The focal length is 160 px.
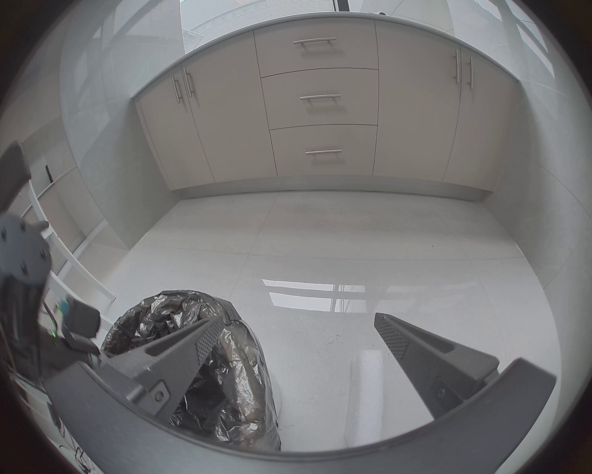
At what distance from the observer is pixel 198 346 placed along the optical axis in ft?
0.20

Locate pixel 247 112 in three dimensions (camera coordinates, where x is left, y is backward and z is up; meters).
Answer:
(0.205, -0.557, 0.531)

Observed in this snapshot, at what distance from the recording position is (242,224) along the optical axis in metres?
0.68

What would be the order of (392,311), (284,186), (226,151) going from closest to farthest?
(392,311) → (226,151) → (284,186)

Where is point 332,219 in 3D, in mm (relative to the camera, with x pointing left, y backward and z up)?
(-149, -636, 71)

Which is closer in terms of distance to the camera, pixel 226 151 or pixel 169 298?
pixel 169 298

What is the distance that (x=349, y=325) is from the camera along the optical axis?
0.34 metres

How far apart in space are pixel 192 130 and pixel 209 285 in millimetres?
753

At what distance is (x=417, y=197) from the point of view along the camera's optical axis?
0.70 metres

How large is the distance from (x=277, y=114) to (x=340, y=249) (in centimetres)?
58.9

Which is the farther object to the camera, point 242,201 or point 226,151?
point 242,201

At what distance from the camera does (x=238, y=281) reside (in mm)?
466

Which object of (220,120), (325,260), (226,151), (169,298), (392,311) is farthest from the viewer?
(226,151)

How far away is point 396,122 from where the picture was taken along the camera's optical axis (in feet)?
1.59

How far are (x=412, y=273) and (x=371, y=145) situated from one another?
52.1 cm

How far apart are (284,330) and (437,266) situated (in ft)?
1.65

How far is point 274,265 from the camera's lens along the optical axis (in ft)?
1.63

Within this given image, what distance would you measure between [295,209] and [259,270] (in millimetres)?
348

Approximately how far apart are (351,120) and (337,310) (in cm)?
66.9

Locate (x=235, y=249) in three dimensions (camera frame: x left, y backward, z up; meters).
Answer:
(0.222, -0.570, -0.045)

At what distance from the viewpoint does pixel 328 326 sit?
0.34 metres

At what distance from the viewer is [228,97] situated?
514 millimetres
